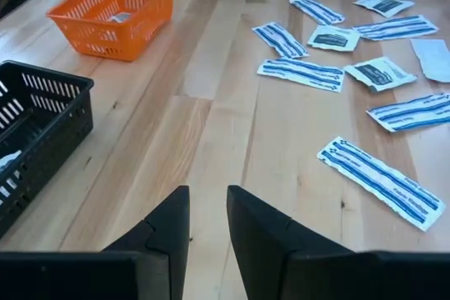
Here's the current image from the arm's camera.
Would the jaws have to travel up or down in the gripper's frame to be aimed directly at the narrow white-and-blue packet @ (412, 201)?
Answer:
down
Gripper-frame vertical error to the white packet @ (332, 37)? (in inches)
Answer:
up 3.0
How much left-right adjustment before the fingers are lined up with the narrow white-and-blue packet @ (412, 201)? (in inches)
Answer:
right 6.3
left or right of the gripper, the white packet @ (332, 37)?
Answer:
right
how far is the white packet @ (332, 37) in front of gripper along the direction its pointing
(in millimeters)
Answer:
282
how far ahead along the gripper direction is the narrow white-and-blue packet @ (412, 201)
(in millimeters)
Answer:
81
